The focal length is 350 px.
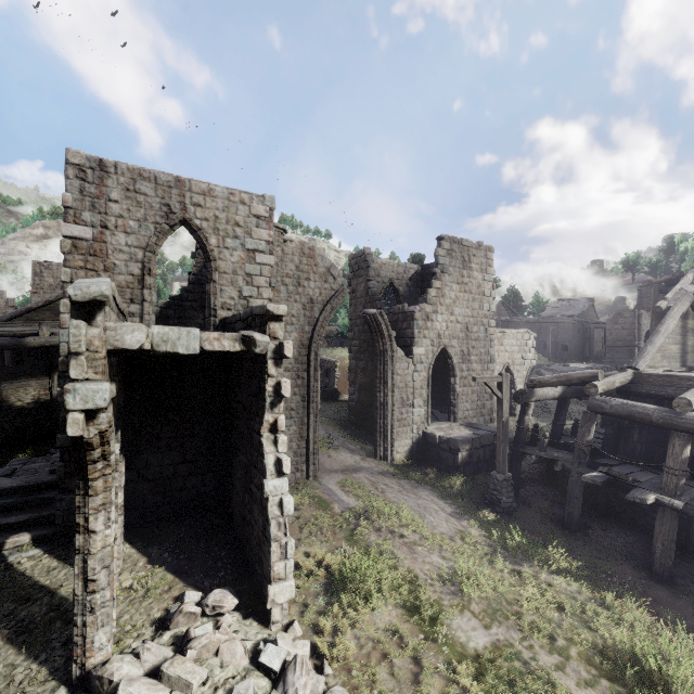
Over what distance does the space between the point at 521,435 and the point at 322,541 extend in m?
8.32

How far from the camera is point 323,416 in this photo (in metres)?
22.3

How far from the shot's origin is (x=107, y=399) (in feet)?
17.0

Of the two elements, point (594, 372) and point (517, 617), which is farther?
point (594, 372)

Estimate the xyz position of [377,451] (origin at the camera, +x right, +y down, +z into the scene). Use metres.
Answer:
(1.40, 4.74, 15.71)

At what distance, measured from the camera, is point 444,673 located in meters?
6.37

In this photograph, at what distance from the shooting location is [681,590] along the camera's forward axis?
887 centimetres

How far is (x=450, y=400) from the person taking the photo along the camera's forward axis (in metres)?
18.1

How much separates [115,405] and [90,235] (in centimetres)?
575

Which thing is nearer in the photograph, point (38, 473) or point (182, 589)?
point (182, 589)

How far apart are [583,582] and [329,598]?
6.52 meters

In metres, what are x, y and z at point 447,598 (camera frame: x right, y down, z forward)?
(2.31, 5.78, 7.98)

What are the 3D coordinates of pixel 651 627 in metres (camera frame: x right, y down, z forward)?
(6.63, 6.11, 7.57)

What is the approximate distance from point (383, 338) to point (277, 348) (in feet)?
28.1

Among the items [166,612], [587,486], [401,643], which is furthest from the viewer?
[587,486]

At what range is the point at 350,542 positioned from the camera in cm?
993

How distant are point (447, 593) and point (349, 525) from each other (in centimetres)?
344

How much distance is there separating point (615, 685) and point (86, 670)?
922cm

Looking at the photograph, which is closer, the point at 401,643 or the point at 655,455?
the point at 401,643

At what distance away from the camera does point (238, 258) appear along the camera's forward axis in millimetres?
11969

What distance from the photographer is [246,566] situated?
8727 mm

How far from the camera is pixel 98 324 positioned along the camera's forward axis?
5297mm

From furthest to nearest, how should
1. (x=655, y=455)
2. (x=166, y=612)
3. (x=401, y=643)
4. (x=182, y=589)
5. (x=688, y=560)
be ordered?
1. (x=655, y=455)
2. (x=688, y=560)
3. (x=182, y=589)
4. (x=166, y=612)
5. (x=401, y=643)
